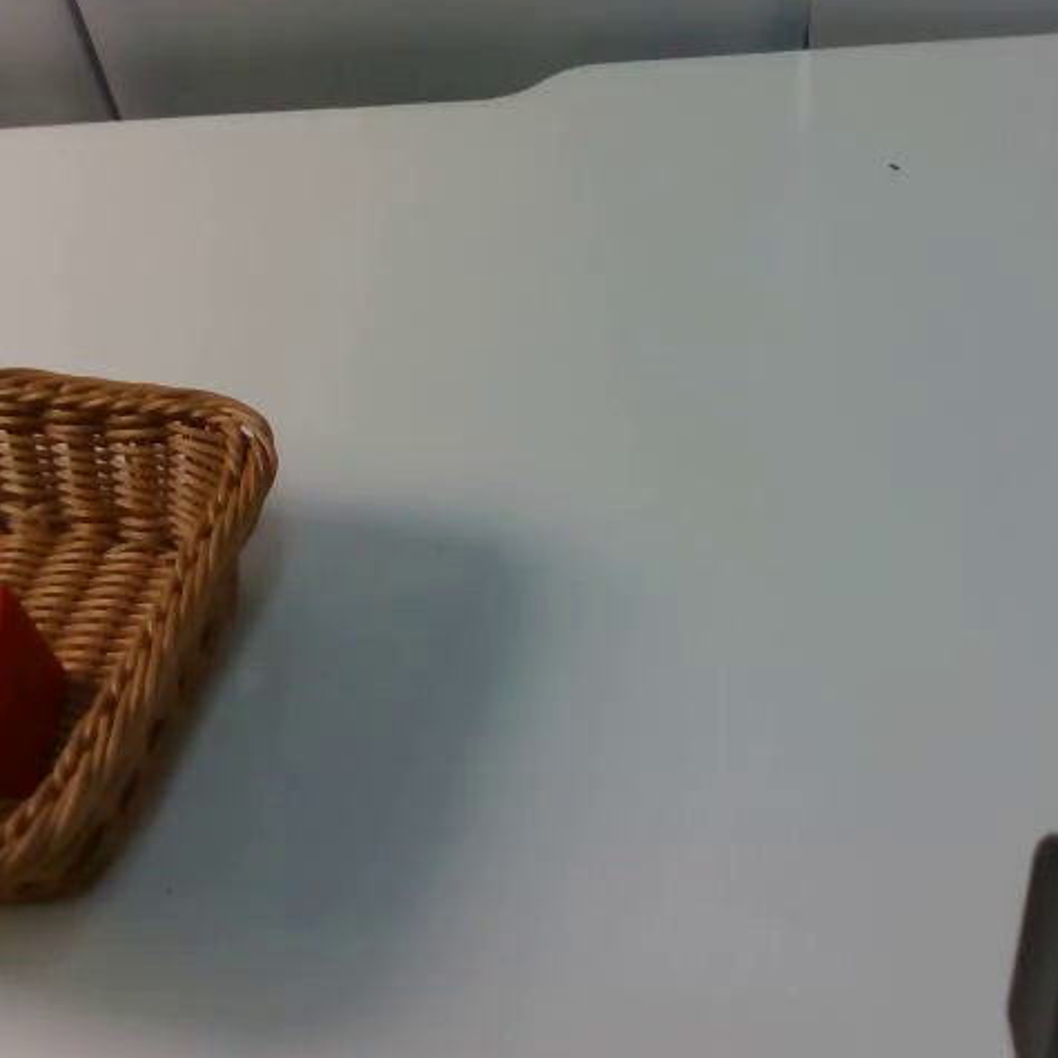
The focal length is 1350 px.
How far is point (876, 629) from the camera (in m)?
0.483
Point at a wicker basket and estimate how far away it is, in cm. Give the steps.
Location: (108, 500)
Edges: (84, 379), (84, 885)
Apparent size = 885 - 379 = 506 px
Real size: about 18.1 cm
Depth = focal length * real size / apparent size = 1350 * 18.1 / 506 = 48.3 cm
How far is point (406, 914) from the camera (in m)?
0.424
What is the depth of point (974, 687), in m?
0.464
